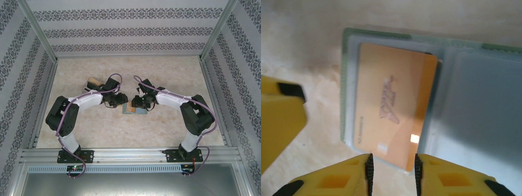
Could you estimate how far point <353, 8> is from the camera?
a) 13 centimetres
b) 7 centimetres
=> a)
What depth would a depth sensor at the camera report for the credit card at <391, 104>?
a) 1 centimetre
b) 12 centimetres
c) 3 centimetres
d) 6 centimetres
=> b)
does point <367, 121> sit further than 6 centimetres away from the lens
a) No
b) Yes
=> b)
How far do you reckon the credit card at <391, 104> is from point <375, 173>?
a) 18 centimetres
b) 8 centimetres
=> b)
